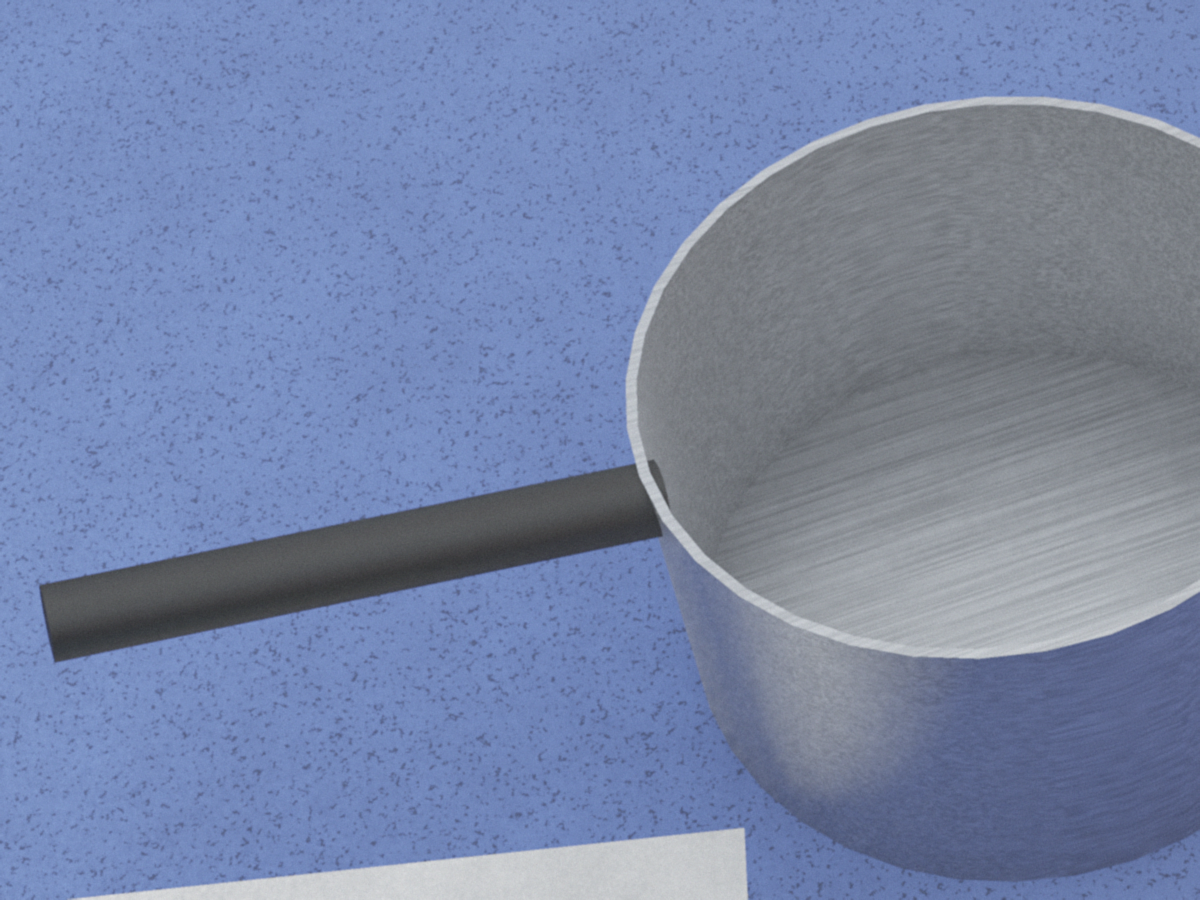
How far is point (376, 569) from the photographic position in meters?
1.056

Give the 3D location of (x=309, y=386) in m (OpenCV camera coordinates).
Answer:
(-0.094, -0.021, 1.266)

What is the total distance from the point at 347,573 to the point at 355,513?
17.7 centimetres

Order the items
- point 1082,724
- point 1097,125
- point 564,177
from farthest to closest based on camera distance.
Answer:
point 564,177
point 1097,125
point 1082,724

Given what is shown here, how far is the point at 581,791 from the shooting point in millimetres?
1150

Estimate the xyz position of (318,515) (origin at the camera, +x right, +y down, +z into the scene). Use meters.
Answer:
(-0.089, 0.021, 1.232)

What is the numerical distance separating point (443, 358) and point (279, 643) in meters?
0.118

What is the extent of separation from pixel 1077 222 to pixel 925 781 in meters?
0.194

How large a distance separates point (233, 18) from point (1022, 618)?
39.4 centimetres

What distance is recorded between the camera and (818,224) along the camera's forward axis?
115.9 centimetres

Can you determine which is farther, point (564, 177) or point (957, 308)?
point (564, 177)

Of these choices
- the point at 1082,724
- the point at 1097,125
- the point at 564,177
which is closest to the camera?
the point at 1082,724

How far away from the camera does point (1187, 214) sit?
1139mm

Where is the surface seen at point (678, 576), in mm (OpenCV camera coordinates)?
(22, 35, 1084)

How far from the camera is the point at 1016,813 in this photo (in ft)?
3.534

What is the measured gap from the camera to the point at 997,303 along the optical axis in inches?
47.34

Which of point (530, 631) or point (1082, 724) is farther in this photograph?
point (530, 631)

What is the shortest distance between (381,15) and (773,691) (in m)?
0.387

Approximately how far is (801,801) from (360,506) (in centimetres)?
19.3

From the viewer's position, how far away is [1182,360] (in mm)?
1193

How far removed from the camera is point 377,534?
1.058m

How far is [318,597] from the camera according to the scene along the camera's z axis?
41.55 inches
